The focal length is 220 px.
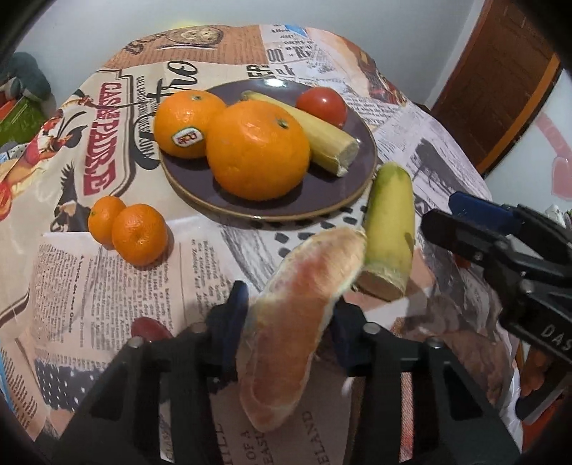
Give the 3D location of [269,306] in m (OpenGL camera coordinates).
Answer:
(-0.008, -0.035, -0.098)

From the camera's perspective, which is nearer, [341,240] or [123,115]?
[341,240]

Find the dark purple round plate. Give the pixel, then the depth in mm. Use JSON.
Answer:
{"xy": [358, 179], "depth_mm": 162}

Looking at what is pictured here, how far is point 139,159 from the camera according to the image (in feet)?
0.498

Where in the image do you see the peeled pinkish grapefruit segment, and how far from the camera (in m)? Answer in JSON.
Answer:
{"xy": [297, 322], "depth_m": 0.089}

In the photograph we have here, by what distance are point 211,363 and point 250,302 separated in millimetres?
57

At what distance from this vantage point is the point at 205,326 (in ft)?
0.254

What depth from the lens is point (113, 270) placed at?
11.2 cm

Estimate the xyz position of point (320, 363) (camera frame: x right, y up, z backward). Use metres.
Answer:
(0.018, -0.072, -0.103)

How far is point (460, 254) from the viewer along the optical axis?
8.0cm

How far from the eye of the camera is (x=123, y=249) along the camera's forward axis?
100mm

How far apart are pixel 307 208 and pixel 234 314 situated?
8.1cm

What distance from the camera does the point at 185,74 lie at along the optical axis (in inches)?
10.27

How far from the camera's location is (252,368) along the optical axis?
0.083 meters

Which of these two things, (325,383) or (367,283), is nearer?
(325,383)

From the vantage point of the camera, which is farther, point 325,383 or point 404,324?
point 404,324

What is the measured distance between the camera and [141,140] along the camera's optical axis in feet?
0.536

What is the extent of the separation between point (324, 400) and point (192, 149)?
0.580 ft

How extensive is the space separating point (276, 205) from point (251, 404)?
11.8 centimetres
